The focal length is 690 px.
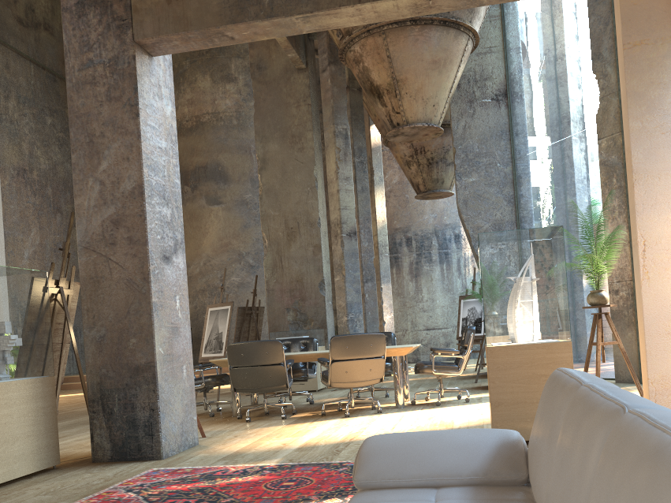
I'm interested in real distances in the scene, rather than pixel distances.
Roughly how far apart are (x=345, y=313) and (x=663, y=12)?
7.18 m

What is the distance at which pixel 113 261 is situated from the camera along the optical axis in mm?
5592

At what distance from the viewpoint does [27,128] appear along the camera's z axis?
61.1 ft

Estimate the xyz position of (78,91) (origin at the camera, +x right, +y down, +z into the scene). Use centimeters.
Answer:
(-207, -127, 580)

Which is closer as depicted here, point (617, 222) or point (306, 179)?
point (617, 222)

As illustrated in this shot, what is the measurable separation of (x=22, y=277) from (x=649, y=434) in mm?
46448

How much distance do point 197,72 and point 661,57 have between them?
16987 mm

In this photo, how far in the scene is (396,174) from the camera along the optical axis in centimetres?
1891

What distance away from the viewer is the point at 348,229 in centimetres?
1154

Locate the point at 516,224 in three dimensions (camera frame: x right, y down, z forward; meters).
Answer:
(2.94, -0.43, 11.30)

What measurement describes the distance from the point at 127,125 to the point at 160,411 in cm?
229

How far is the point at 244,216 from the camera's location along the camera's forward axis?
19829mm

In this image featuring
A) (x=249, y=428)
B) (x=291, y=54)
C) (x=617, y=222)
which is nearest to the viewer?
(x=249, y=428)

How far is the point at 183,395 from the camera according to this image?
5.85 m

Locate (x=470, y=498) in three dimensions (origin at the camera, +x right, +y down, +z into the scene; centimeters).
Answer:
(40, 73, 198)

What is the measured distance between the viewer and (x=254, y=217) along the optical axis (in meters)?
19.9

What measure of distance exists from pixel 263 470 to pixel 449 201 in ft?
48.9

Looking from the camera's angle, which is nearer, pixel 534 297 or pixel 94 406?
pixel 94 406

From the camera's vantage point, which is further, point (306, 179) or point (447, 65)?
point (306, 179)

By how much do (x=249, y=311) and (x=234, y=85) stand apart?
373 inches

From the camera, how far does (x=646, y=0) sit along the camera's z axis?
5.03m

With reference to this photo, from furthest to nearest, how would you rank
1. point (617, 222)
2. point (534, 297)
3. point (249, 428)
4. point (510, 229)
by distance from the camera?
point (534, 297) > point (510, 229) > point (617, 222) > point (249, 428)

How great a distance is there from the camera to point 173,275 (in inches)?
234
